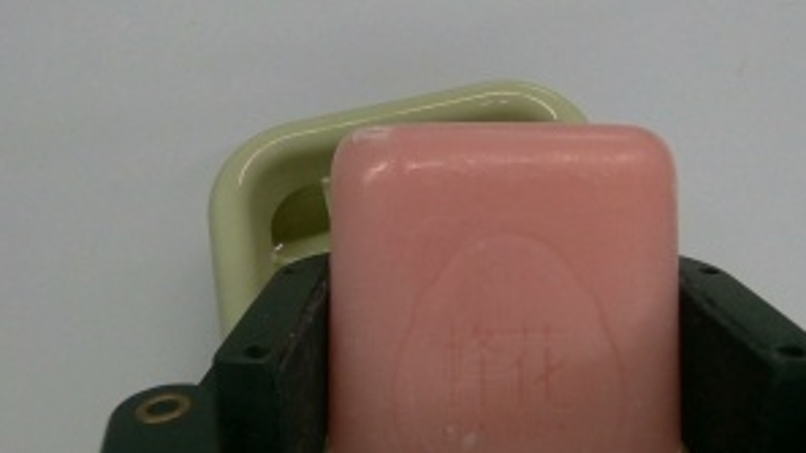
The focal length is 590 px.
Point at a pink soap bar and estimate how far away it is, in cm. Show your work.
Pixel: (506, 408)
Opposite edges: (332, 355), (677, 355)
Apparent size = 677 - 332 = 345 px
Real size ≈ 4.6 cm
Distance from the camera = focal length · real size / apparent size = 590 · 4.6 / 345 = 7.9 cm
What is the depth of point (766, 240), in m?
0.153
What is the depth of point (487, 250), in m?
0.074
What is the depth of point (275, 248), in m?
0.139
